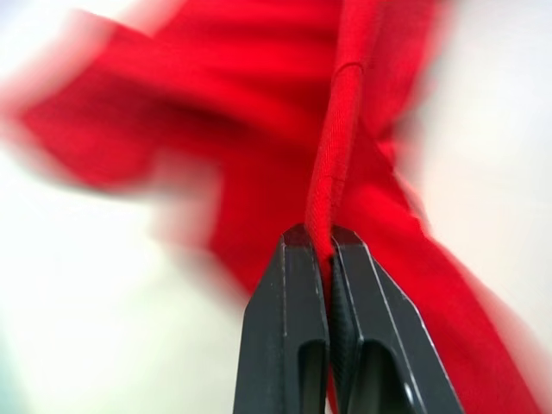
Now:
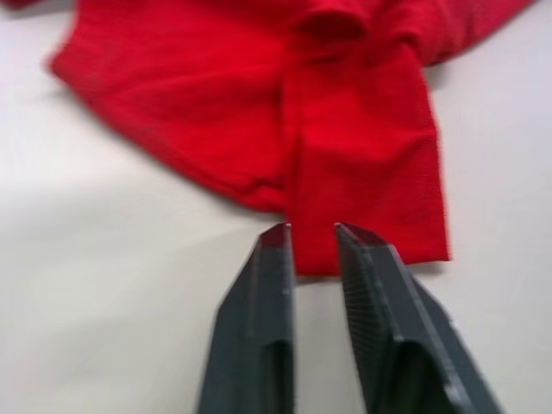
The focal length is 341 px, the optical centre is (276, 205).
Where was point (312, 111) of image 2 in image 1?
hidden
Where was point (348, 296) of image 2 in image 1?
on the gripper
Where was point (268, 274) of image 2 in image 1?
on the gripper
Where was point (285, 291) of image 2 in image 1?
on the gripper
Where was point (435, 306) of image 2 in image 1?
on the gripper
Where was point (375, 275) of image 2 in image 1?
on the gripper
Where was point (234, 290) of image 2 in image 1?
on the gripper
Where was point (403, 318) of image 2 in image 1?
on the gripper
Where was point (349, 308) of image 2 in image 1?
on the gripper
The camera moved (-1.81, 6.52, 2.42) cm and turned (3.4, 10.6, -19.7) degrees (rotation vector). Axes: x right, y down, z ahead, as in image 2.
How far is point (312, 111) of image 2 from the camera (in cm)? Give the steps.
In image 1: hidden, so can't triangulate
Depth by eye ≈ 13.0 cm
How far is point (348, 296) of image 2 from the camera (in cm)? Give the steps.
In image 1: it moves with the camera, so can't triangulate
Depth by eye ≈ 8.4 cm
